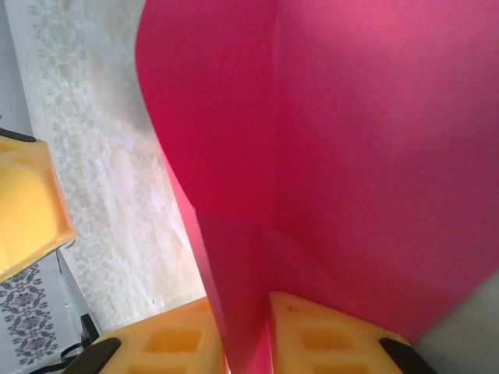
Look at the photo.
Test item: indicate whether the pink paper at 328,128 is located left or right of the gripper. right
